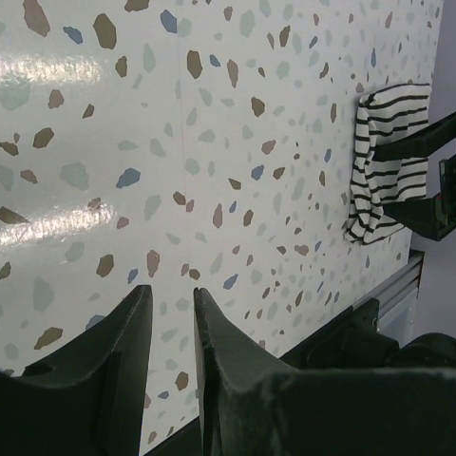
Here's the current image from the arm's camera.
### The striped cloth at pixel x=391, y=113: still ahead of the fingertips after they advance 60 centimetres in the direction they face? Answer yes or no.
no

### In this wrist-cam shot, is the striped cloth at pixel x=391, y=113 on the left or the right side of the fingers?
Right.

